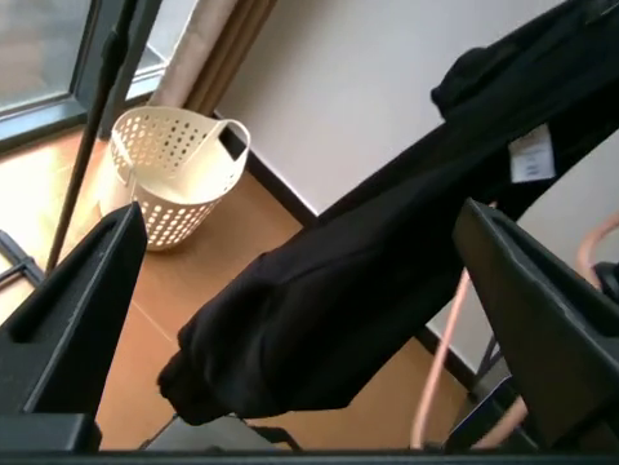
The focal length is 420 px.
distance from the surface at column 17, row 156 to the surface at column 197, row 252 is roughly 65 cm
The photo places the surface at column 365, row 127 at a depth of 154 cm.
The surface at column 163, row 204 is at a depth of 108 cm.
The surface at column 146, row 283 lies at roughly 126 cm from the camera.
